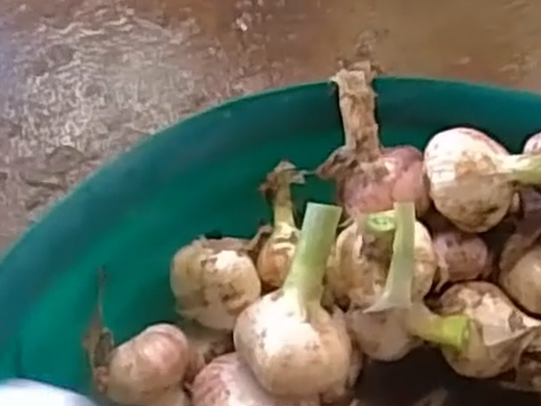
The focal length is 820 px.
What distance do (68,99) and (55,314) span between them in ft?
0.953

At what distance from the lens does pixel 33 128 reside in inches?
26.05

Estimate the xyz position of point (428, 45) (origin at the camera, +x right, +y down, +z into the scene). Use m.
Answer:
(0.140, -0.141, 0.745)

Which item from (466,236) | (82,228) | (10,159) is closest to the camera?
(82,228)

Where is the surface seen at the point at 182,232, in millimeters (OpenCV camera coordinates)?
(-52, 18, 487)

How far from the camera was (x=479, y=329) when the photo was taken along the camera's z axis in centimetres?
46.7

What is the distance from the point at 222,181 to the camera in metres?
0.490

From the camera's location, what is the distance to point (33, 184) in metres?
0.637

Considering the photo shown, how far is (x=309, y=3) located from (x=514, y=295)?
0.394 meters

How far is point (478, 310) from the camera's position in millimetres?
470

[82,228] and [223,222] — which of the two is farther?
[223,222]

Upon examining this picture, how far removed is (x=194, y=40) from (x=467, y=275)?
0.372 meters

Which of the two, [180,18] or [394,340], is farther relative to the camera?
[180,18]

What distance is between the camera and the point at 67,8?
0.737 metres

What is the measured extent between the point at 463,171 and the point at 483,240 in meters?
0.051

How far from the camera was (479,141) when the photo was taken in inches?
18.39

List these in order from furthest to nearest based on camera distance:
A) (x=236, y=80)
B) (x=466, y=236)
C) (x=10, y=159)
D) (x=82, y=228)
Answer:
(x=236, y=80)
(x=10, y=159)
(x=466, y=236)
(x=82, y=228)

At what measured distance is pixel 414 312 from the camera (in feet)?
1.547

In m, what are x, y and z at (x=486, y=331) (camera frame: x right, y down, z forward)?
(0.120, 0.072, 0.469)

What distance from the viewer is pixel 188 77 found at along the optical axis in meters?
0.719

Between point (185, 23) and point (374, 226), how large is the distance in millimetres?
412

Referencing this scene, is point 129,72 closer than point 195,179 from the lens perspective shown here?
No

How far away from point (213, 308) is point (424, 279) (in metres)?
0.121
